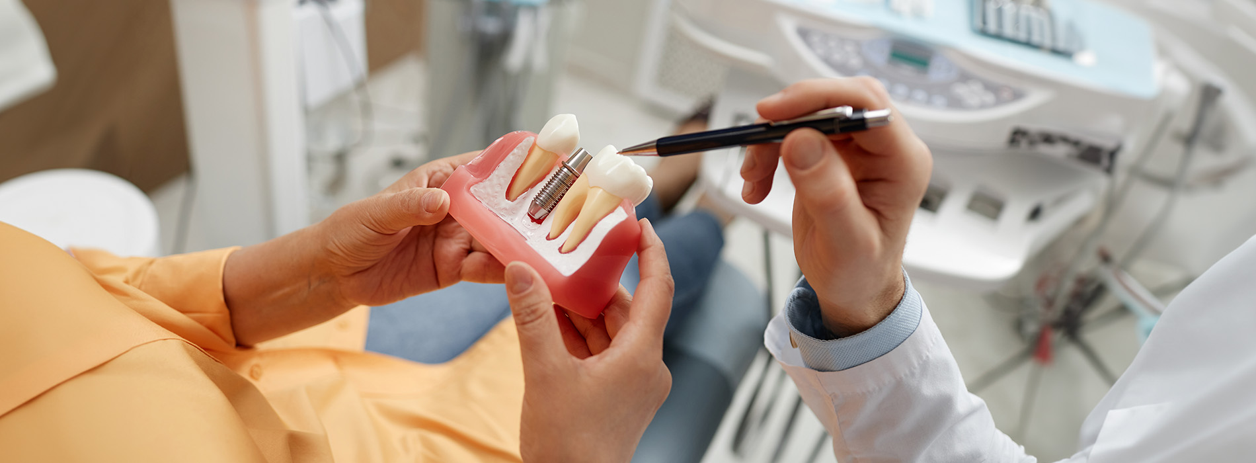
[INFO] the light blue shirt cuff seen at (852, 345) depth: 19.1 in
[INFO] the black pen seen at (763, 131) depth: 16.5 in
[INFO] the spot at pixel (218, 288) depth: 23.3 in
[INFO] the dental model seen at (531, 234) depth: 19.7 in
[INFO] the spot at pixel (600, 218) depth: 19.0 in
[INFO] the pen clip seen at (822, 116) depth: 15.7 in
